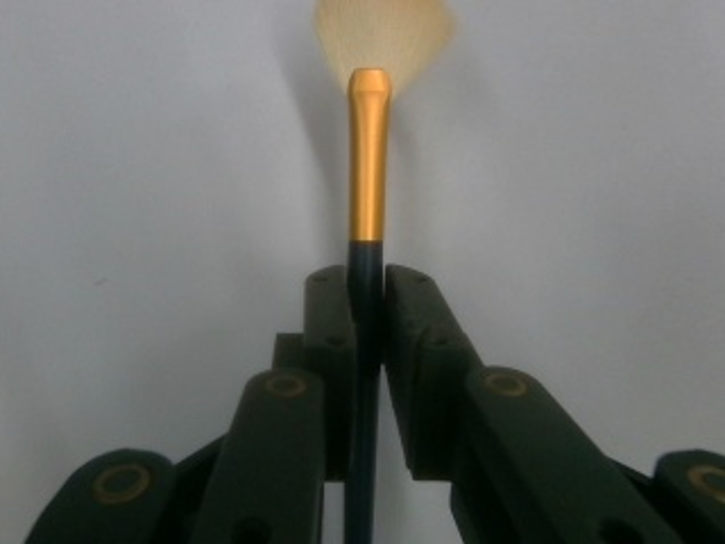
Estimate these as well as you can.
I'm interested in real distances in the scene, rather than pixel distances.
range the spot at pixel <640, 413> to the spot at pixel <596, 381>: 1.3cm
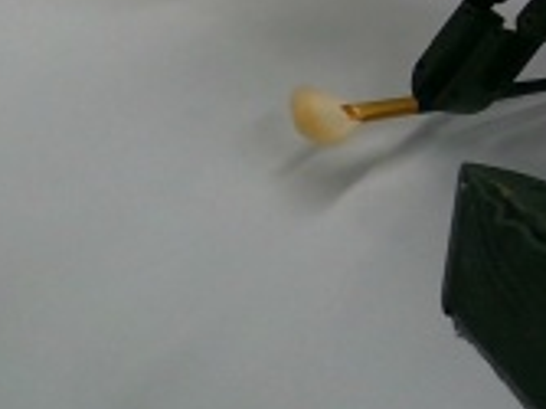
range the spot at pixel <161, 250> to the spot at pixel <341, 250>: 6.3cm
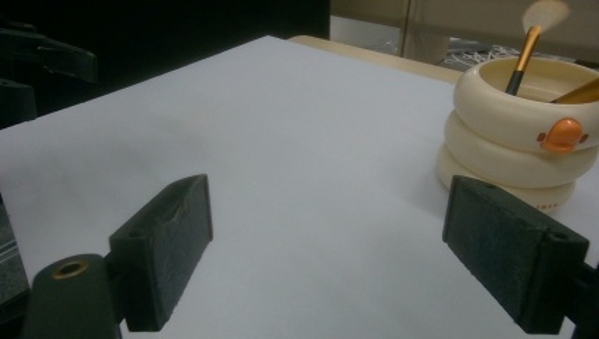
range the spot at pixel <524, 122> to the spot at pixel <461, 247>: 14.7cm
